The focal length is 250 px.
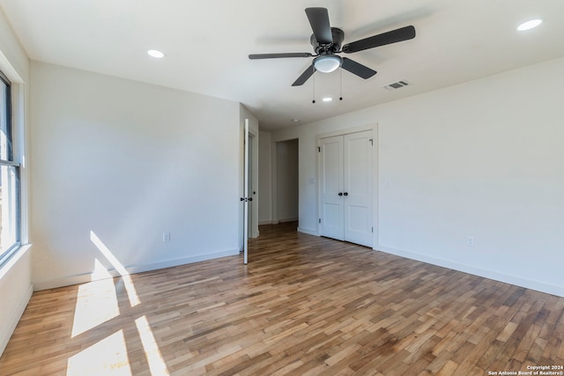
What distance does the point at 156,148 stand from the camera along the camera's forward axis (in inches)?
136

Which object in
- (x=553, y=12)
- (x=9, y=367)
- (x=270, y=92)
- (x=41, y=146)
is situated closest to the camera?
(x=9, y=367)

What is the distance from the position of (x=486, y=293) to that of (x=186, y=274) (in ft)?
11.6

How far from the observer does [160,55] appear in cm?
261

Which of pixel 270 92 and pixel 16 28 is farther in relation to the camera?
pixel 270 92

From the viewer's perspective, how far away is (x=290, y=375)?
5.24 feet

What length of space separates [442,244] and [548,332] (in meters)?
1.59

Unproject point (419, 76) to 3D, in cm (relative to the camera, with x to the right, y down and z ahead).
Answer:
(170, -139, 312)

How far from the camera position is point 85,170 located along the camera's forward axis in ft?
9.83

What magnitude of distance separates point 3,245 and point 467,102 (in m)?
5.36

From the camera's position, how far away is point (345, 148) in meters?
4.93

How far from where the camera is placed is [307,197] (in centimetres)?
582

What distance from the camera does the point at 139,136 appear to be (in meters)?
3.32

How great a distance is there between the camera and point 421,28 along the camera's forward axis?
214 cm

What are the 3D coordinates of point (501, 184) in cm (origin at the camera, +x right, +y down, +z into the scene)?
(271, -4, 309)

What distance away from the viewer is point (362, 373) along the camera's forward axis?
1620 millimetres

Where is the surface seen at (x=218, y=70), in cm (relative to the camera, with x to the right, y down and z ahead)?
(-75, -138, 294)

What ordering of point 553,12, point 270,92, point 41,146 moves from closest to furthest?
point 553,12 → point 41,146 → point 270,92

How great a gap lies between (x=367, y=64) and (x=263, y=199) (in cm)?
461

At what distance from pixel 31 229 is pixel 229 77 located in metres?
2.79

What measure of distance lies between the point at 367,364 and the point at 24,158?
3.65m

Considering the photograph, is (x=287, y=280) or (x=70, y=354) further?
(x=287, y=280)
